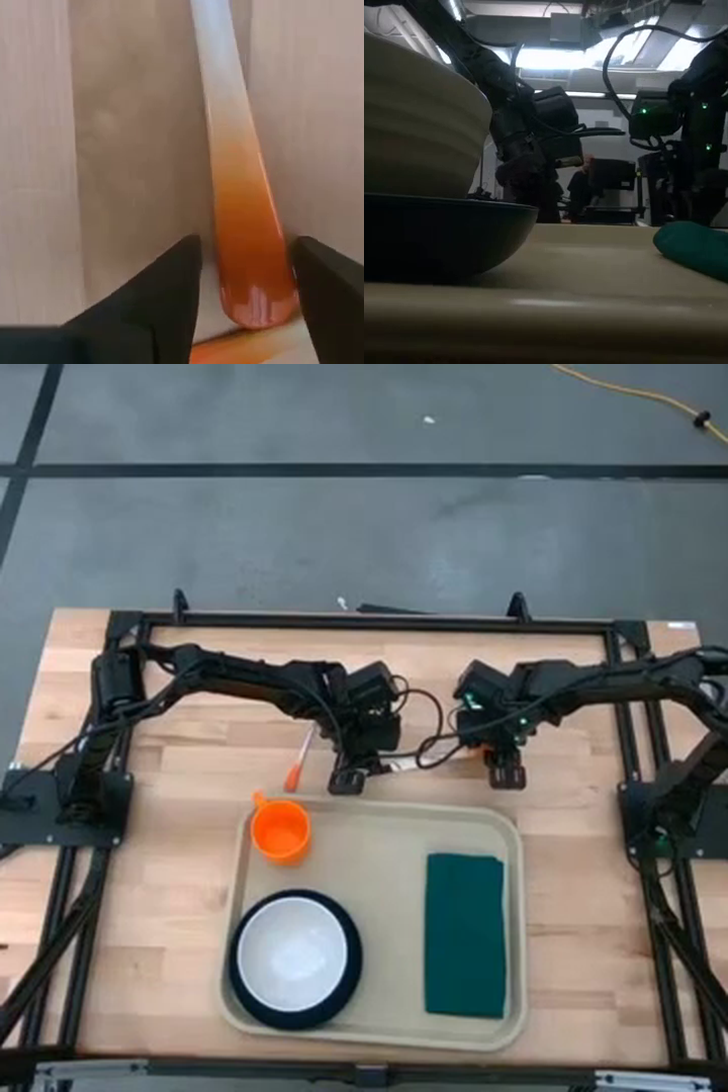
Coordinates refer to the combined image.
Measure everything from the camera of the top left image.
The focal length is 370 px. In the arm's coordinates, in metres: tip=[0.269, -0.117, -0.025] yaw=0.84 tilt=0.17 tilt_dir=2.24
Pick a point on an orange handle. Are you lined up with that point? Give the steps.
Orange handle: at (237, 202)
Spot straight below the gripper: (243, 262)
Error right in the image: about -0.004 m
Error up in the image: about 0.021 m
Image right, in the arm's axes = (cos(yaw), sin(yaw)) = (cos(0.84), sin(0.84)) = (0.667, 0.745)
Image up, in the arm's axes = (-sin(yaw), cos(yaw)) = (-0.745, 0.667)
Move = error right * image right + error up * image up = -0.004 * (0.667, 0.745) + 0.021 * (-0.745, 0.667) = (-0.018, 0.011) m
New position = tip + move = (0.269, -0.117) + (-0.018, 0.011) = (0.251, -0.106) m
Length of the move = sqrt((-0.018)^2 + 0.011^2) = 0.021 m
Lined up (within 0.02 m)? 0.021 >= 0.02, so no
